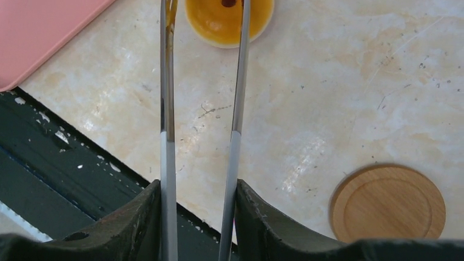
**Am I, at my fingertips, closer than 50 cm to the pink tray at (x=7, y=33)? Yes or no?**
Yes

